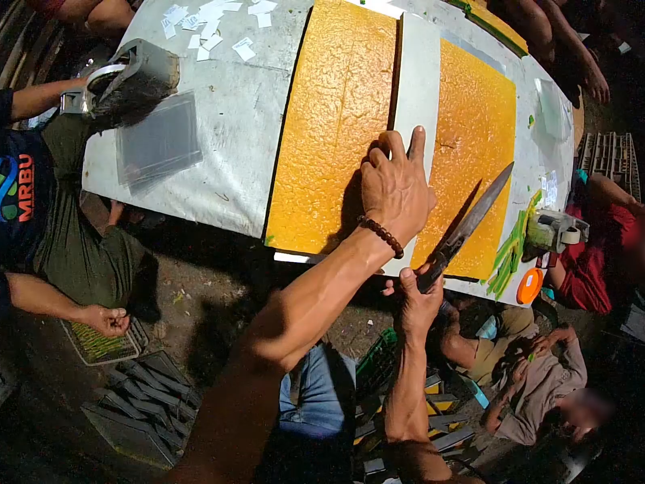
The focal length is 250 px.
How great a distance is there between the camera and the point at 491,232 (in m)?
0.392

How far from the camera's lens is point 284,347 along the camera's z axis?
0.237m

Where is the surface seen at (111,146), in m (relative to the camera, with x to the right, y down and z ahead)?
(-0.353, -0.162, 0.279)

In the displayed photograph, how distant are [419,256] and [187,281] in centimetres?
98.9

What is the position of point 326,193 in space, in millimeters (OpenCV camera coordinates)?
(6, -67, 340)

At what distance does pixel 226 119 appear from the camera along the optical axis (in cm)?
31.3

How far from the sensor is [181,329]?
40.52 inches

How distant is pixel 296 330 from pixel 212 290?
930 mm

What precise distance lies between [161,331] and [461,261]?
4.246 ft

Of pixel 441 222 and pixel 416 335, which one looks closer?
pixel 416 335

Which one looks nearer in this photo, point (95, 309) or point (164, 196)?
point (164, 196)

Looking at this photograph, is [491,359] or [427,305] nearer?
[427,305]

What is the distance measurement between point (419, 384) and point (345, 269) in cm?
25.3

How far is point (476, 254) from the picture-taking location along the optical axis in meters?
0.397

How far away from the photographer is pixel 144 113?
28.0 centimetres

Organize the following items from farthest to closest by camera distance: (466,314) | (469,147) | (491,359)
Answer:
1. (466,314)
2. (491,359)
3. (469,147)

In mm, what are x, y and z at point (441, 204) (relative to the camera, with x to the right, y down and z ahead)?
(195, -61, 369)

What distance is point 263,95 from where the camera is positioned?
31.4cm

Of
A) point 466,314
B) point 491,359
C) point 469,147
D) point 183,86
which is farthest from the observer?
point 466,314

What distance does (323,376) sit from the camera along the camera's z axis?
0.594 meters

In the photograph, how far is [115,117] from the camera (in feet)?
0.876

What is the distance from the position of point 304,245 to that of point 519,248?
48.3cm

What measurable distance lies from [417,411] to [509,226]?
16.16 inches
